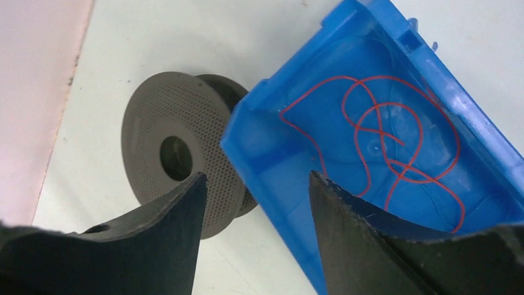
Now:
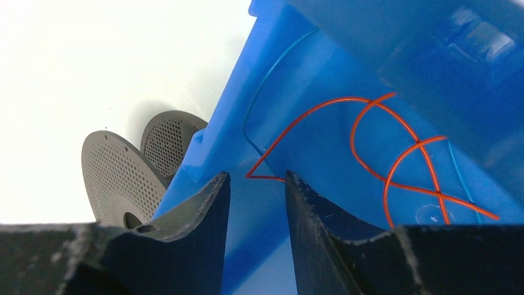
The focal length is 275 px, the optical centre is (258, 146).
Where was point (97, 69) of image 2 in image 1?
[139, 31]
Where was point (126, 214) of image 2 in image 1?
[169, 138]
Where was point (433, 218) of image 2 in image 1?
[376, 148]
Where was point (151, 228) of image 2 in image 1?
on the gripper
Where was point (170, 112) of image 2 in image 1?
[211, 75]
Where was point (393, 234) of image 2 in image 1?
on the gripper
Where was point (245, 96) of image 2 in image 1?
[302, 63]
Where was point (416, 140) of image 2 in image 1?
[376, 104]
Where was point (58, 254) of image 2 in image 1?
on the gripper
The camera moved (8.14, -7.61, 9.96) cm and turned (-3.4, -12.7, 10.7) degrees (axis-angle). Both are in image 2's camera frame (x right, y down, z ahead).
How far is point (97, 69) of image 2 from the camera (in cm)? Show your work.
Match in image 1: (139, 31)
Lens distortion: small
With the camera's turn undone = (139, 31) rotated by (3.4, 12.7, -10.7) degrees = (185, 38)
Parallax in x = 185 − 97 = 88 px
Pixels from centre = 185 − 258 = -73 px
Depth = (focal length × move right − pixels from centre × move ahead) / parallax = (275 × 8.14 − (-73) × 9.96) / 88 = (2238.5 − (-727.08)) / 88 = 2965.58 / 88 = 33.7 cm
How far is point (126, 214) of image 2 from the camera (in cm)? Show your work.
Match in image 1: (169, 138)
Lens distortion: small
With the camera's turn undone = (169, 138) rotated by (3.4, 12.7, -10.7) degrees = (231, 133)
Parallax in x = 231 − 126 = 105 px
Pixels from centre = 231 − 258 = -27 px
Depth = (focal length × move right − pixels from centre × move ahead) / parallax = (275 × 8.14 − (-27) × 9.96) / 105 = (2238.5 − (-268.92)) / 105 = 2507.42 / 105 = 23.9 cm
